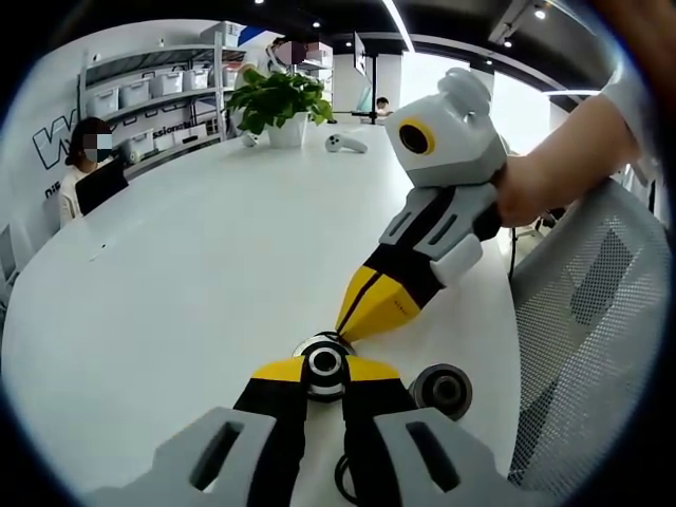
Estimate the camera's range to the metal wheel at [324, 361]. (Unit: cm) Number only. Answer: 12.4
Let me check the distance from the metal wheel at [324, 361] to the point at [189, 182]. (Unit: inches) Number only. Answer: 22.2
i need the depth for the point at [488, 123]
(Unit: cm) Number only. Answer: 9.6
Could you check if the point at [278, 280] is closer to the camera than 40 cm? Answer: yes
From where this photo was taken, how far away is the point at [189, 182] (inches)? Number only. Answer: 18.5
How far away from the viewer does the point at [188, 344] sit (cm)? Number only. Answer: 14.3
